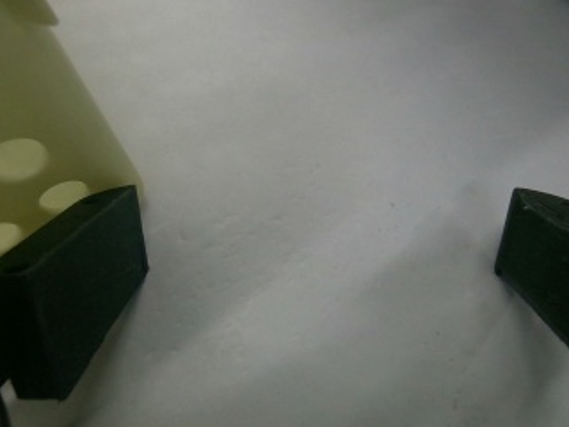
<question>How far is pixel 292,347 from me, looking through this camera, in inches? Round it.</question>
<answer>From where the picture was taken, pixel 292,347 is about 4 in away.</answer>
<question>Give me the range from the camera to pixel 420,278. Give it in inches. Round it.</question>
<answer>In camera coordinates, pixel 420,278 has a depth of 4 in.</answer>
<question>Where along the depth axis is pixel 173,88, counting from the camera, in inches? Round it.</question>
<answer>The depth of pixel 173,88 is 5 in.</answer>
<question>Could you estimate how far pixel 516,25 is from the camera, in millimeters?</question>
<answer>From the viewpoint of this photo, pixel 516,25 is 134 mm away.</answer>
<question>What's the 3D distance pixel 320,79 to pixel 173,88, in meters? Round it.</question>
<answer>The direct distance between pixel 320,79 and pixel 173,88 works out to 0.05 m.</answer>
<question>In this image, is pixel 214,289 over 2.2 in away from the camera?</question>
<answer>Yes.</answer>
